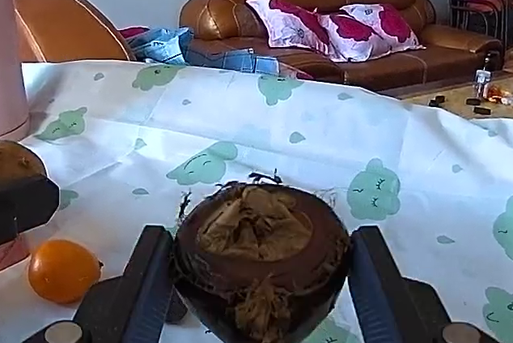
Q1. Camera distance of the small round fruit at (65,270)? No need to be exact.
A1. 242 mm

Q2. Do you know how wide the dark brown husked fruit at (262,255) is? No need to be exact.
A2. 39 mm

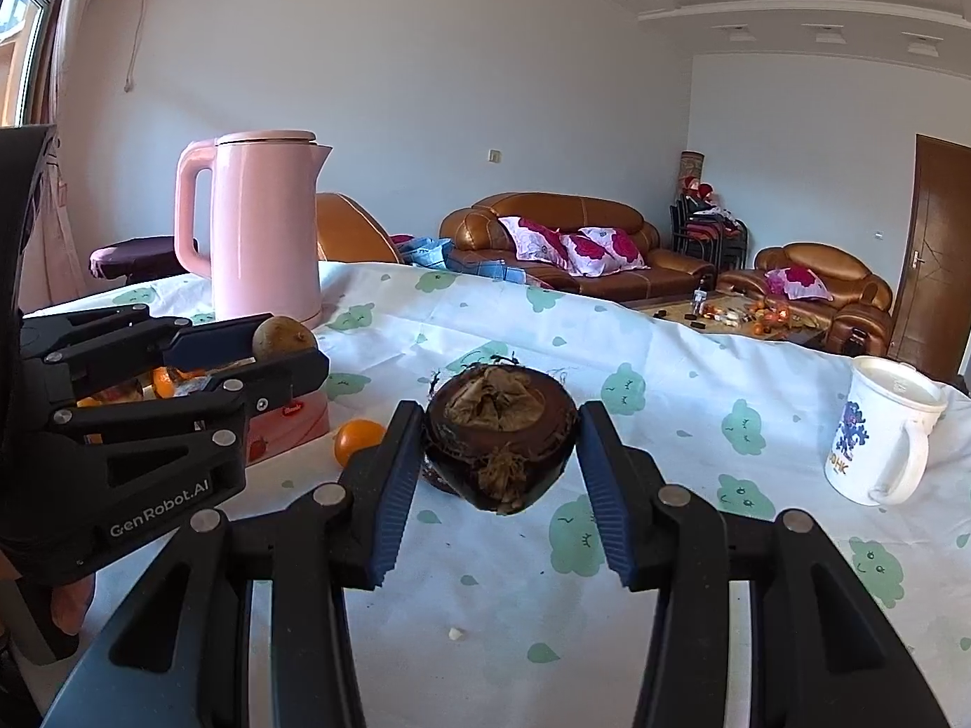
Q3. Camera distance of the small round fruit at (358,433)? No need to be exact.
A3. 246 mm

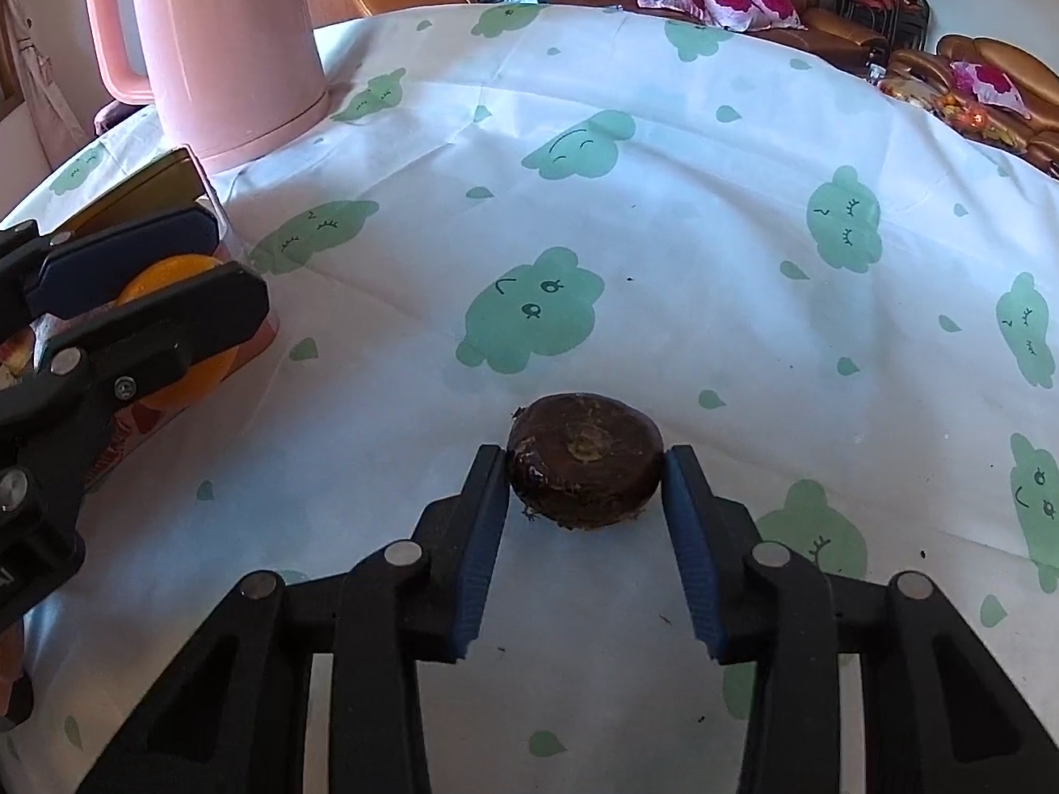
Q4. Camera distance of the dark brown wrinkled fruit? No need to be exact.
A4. 111 mm

